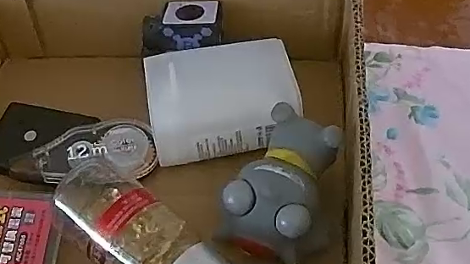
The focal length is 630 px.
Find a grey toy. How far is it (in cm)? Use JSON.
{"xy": [271, 217], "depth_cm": 29.2}
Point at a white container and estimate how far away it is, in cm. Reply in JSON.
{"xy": [210, 98], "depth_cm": 33.2}
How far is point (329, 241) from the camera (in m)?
0.319
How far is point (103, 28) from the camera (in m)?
0.394
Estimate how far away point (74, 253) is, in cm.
32.2
